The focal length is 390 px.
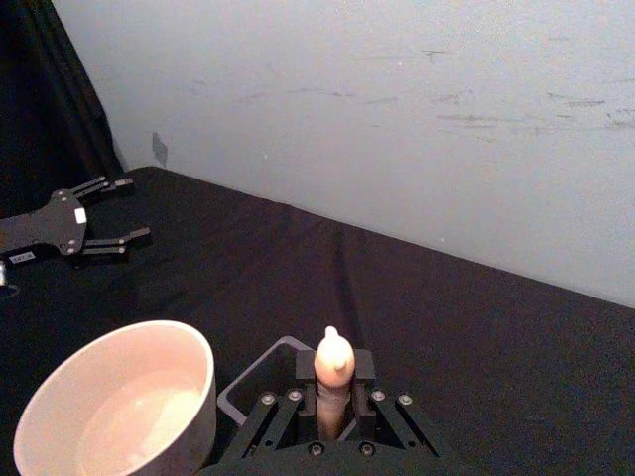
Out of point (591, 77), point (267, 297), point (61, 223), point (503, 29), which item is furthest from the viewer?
point (267, 297)

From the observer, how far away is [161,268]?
0.52 metres

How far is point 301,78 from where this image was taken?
0.48 meters

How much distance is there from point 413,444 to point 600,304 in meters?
0.34

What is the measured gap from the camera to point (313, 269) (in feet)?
1.53

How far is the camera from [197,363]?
31.1 cm

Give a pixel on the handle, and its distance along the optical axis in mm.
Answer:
(334, 381), 143 mm

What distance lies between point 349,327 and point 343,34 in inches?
11.98

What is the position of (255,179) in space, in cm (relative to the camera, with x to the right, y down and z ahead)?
(-9.9, -9.7, 64.7)

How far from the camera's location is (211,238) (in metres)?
0.56

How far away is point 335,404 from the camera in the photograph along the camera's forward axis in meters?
0.15

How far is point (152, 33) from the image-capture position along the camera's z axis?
24.54 inches

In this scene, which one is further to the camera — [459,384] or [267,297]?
[267,297]

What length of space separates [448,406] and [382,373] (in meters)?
0.06

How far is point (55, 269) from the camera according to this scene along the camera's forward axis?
0.55 meters

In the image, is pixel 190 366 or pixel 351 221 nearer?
pixel 190 366

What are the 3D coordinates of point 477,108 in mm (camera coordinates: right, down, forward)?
(151, -120, 360)

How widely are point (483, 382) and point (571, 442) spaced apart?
0.07 metres
